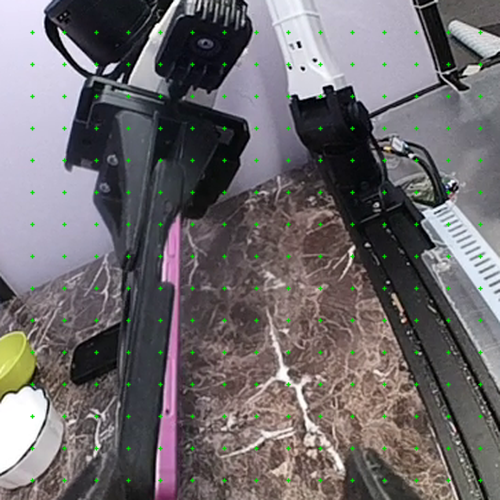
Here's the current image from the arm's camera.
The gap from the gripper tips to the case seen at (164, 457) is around 4.3 cm.
